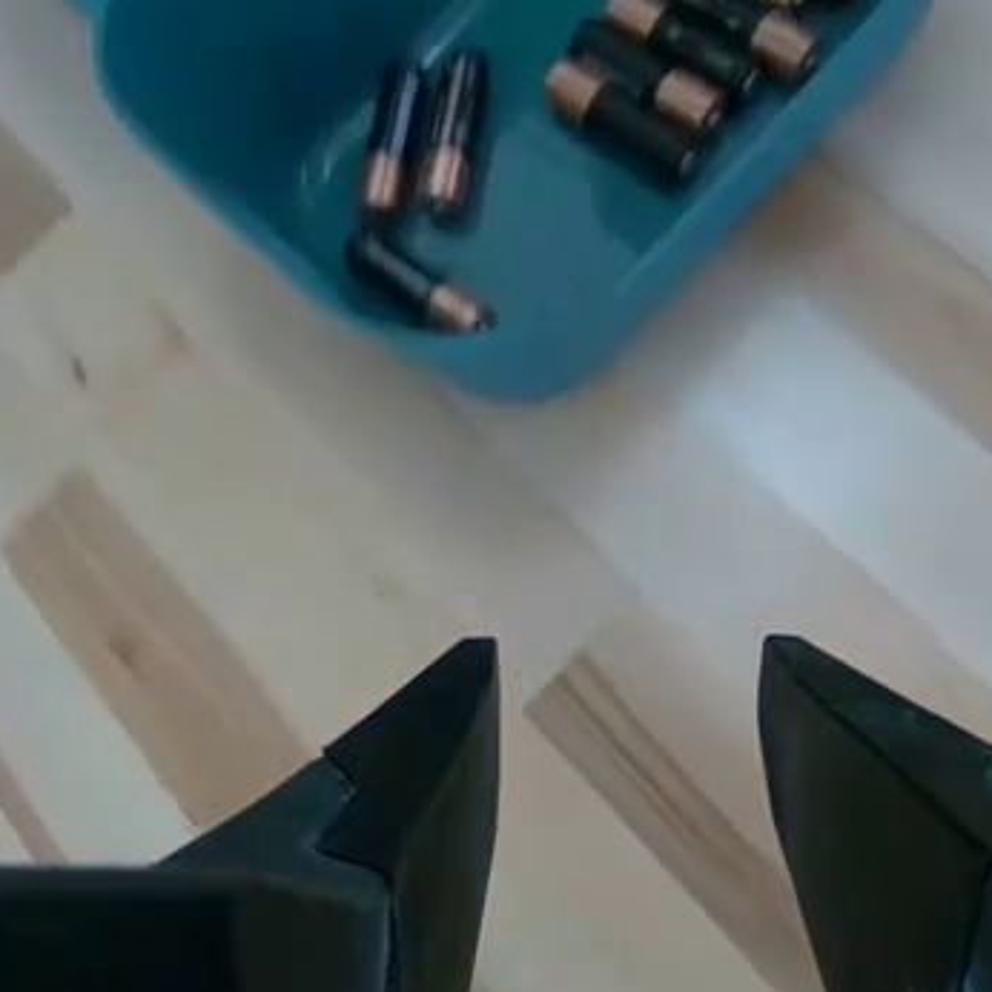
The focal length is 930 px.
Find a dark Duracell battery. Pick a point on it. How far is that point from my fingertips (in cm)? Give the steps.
Where the fingertips would meet: pixel (625, 686), depth ≈ 10.9 cm
Dark Duracell battery: pixel (594, 101), depth ≈ 25.9 cm
Forward = object depth − fingertip depth = 25.9 − 10.9 = 15.0 cm
Right of the fingertips ≈ 0.6 cm
Down from the fingertips ≈ -13.7 cm
Straight-line distance = √(forward² + right² + down²) = √(15.0² + 0.6² + (-13.7)²) = 20.3 cm
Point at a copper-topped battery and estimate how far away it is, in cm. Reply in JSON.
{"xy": [417, 288], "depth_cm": 26.0}
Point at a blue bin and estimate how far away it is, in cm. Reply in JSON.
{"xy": [239, 75], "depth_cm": 25.1}
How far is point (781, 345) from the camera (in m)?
0.250
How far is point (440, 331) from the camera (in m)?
0.260
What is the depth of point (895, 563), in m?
0.232
